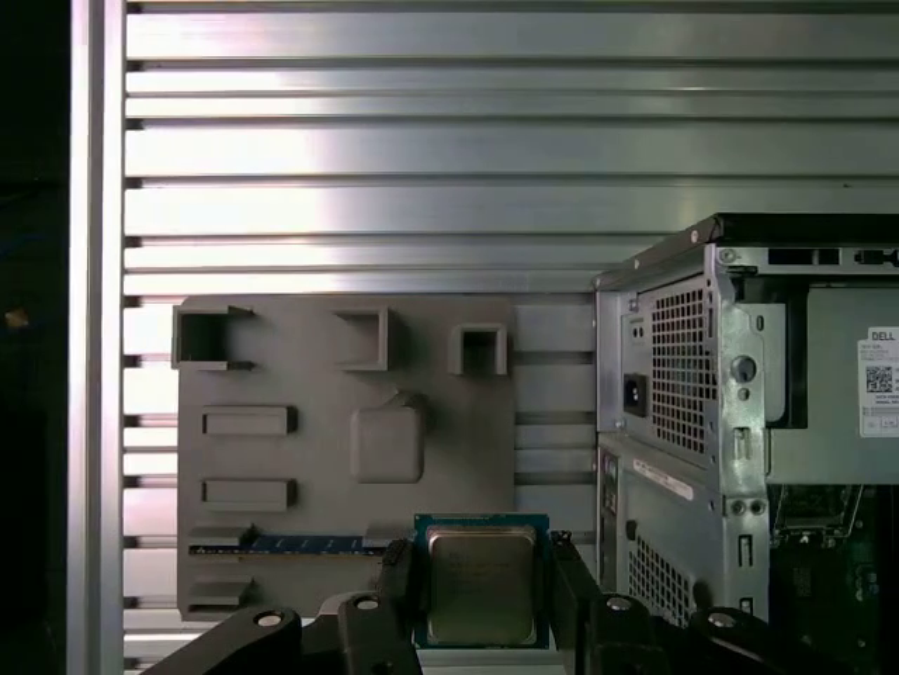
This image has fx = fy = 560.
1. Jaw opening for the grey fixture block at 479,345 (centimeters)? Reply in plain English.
Just about 3.4 cm.
